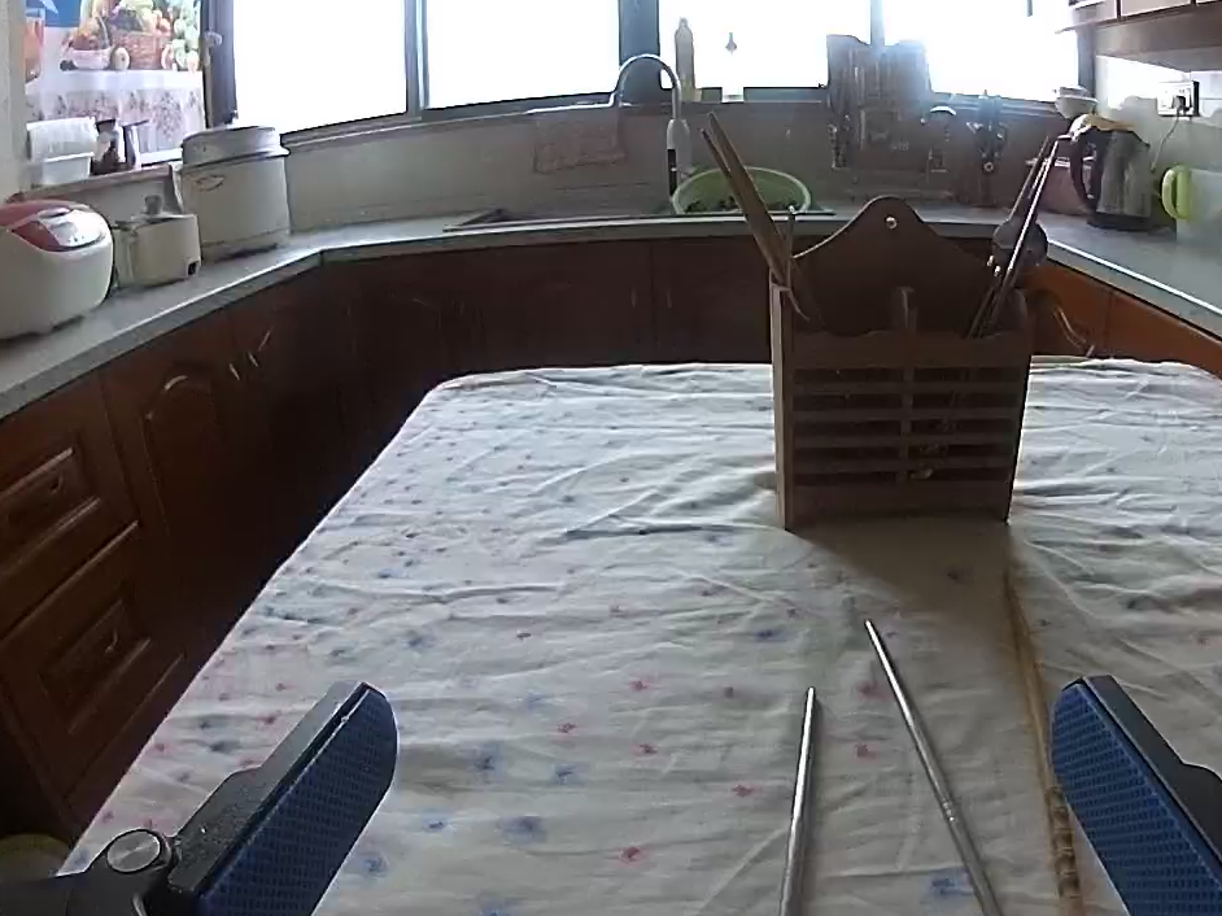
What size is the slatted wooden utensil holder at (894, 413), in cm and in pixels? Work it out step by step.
Real size ≈ 19.1 cm
Opposite edges: (895, 201), (908, 513)
Size in the image = √((908 − 895)² + (513 − 201)²) = 312 px
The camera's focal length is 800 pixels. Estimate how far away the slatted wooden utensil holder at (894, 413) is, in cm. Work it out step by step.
Depth = focal length × real size / size in the image = 800 × 19.1 / 312 = 49.0 cm
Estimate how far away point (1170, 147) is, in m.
1.672
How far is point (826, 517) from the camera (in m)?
0.471
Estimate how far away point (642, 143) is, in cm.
195.6
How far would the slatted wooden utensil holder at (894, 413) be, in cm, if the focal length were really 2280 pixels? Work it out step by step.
Depth = focal length × real size / size in the image = 2280 × 19.1 / 312 = 139.6 cm
